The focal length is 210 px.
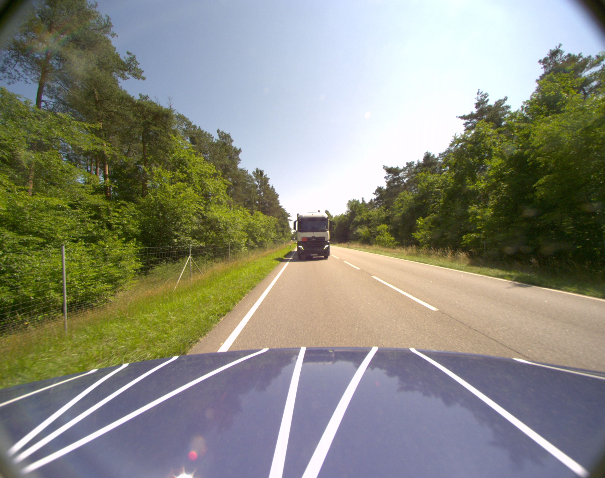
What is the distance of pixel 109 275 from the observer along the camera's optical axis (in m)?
7.55

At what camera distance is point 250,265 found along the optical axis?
45.4ft

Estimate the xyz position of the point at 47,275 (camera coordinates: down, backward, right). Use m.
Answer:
(1.01, -6.32, -7.63)

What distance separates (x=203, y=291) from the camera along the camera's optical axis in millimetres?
7047

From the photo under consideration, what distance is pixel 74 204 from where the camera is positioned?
31.9ft

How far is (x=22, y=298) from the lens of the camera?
18.8ft

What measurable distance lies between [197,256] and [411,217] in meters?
25.6

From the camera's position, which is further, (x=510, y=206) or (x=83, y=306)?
(x=510, y=206)

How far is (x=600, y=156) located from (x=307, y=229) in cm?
1459

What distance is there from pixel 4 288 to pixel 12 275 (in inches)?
16.2

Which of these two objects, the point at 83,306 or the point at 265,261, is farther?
the point at 265,261

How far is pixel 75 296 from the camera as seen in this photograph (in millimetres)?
6344

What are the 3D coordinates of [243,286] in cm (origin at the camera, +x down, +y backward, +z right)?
(159, -743, -211)

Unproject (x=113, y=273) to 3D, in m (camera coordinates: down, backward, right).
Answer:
(1.18, -7.85, -7.04)

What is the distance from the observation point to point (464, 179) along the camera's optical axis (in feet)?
67.7

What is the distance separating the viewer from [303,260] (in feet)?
54.3

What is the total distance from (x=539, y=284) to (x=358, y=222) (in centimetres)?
5294

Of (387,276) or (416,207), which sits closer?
(387,276)

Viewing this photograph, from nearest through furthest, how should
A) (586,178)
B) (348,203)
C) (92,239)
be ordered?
1. (586,178)
2. (92,239)
3. (348,203)

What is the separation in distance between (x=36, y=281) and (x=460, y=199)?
29965mm

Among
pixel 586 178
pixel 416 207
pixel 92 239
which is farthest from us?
pixel 416 207

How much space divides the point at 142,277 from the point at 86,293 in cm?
747

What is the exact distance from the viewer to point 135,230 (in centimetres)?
1164
